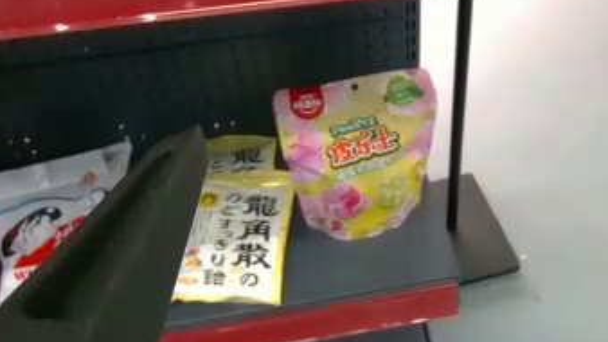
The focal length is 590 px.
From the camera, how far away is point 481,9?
1940mm

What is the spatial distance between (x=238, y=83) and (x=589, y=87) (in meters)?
1.252

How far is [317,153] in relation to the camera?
649 mm

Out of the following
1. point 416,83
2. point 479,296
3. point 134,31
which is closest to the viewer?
point 416,83

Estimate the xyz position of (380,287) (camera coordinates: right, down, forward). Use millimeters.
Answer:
(91, 135, 678)

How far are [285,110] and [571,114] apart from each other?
1252mm

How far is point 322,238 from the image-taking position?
736mm

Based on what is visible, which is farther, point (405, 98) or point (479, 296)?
point (479, 296)

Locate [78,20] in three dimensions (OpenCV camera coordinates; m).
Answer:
(-0.134, -0.091, 0.382)

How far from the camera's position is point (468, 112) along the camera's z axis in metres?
1.630

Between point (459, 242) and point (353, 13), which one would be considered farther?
point (459, 242)

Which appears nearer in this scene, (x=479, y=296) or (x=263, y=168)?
(x=263, y=168)

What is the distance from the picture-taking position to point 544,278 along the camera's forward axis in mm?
1252

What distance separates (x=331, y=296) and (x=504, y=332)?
2.145 feet

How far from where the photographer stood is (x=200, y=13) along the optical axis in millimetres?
380

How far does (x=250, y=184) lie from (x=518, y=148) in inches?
38.69

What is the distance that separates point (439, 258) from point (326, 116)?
0.737 ft

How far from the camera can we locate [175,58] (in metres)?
0.803

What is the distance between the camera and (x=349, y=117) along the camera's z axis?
0.630 metres

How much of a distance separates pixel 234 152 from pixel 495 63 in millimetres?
1191

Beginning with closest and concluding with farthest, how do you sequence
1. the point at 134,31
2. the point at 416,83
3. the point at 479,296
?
the point at 416,83, the point at 134,31, the point at 479,296

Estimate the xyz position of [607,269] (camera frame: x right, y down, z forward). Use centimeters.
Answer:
(68.0, 22.2, 125.0)

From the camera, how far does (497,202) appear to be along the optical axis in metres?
1.407
